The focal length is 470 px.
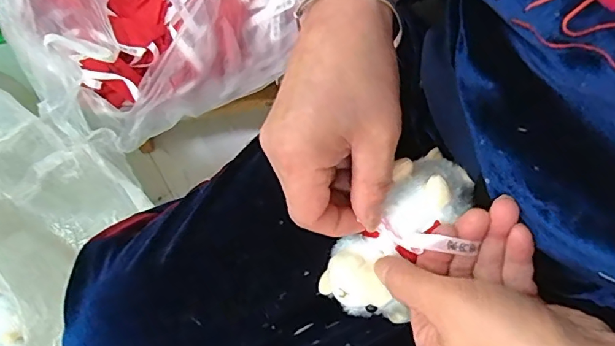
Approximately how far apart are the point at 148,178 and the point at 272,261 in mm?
548

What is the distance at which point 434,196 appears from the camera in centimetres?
28.8

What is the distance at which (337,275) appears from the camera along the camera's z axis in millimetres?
298

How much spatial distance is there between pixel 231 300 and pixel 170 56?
306 millimetres

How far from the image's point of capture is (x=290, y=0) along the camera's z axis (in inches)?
20.16

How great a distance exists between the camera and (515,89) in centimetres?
28.0

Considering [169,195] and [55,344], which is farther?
[169,195]

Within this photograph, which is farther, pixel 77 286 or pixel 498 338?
pixel 77 286

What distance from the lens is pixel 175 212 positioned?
31.7cm

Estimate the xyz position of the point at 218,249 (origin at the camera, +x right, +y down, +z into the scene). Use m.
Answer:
(-0.055, 0.047, 0.293)

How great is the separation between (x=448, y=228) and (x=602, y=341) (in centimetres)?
9.5

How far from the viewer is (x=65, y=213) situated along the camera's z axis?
649 mm

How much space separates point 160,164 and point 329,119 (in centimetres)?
60.7

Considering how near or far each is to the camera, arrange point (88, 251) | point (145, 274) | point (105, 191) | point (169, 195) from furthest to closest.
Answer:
point (169, 195)
point (105, 191)
point (88, 251)
point (145, 274)

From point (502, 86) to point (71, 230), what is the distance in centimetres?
60.3

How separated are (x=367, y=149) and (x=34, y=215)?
1.934 feet

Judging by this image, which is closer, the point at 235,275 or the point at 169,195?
the point at 235,275

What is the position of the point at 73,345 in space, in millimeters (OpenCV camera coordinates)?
(-138, 102, 279)

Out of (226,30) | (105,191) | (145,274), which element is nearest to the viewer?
(145,274)

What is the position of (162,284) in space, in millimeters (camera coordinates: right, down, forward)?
(-85, 66, 278)

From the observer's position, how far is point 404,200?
292 mm

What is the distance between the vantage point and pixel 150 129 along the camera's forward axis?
0.53 meters

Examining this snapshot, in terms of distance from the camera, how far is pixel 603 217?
0.23 m
